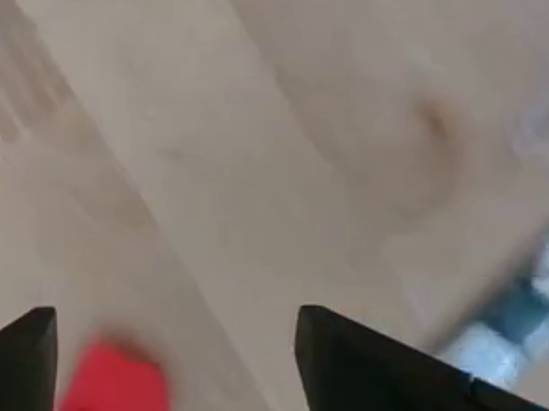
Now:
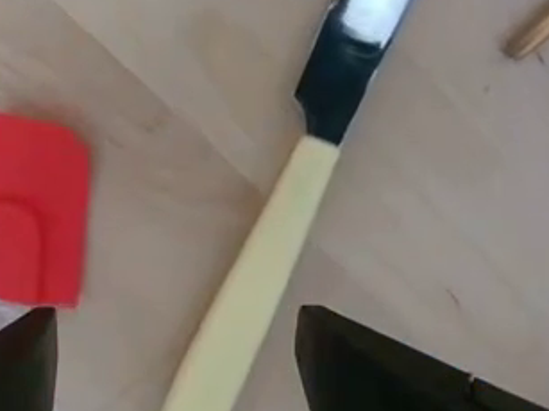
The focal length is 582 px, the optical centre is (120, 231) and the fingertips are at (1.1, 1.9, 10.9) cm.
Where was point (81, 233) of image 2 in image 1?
out of view
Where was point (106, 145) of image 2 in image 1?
[186, 394]
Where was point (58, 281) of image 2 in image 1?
out of view
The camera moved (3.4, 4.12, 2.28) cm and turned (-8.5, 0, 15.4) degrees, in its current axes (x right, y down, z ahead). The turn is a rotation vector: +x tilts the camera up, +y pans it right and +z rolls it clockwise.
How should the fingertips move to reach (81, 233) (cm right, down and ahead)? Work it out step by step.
Match in image 1: out of view, so can't triangulate
Depth ≈ 17.3 cm
Right of the camera = (x - centre x) · depth / focal length = (81 - 120) · 17.3 / 582 = -1.2 cm
Down from the camera = (y - centre y) · depth / focal length = (233 - 231) · 17.3 / 582 = 0.1 cm
Offset = (right, down, depth) - fingertips = (-1.2, 0.1, 17.3) - (1.1, 1.9, 10.9) = (-2.3, -1.8, 6.4) cm
Between the fingers? no
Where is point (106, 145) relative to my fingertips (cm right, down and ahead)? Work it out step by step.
Match in image 1: (186, 394)
Lens distortion: small
With the camera's turn undone = (186, 394) rotated by (8.5, 0, -15.4) degrees = (213, 282)
Shift in y = 282 - 145 = 137 px
Pixels from centre = 282 - 231 = 51 px
Depth = (focal length · move down - pixels from centre · move ahead) / shift = (582 · 4.12 - 51 · 2.28) / 137 = (2397.84 - 116.28) / 137 = 2281.56 / 137 = 16.7 cm
Right of the camera = (x - centre x) · depth / focal length = (106 - 120) · 16.7 / 582 = -0.4 cm
Down from the camera = (y - centre y) · depth / focal length = (145 - 231) · 16.7 / 582 = -2.5 cm
Offset = (right, down, depth) - fingertips = (-0.4, -2.5, 16.7) - (1.1, 1.9, 10.9) = (-1.5, -4.4, 5.8) cm
Between the fingers? no
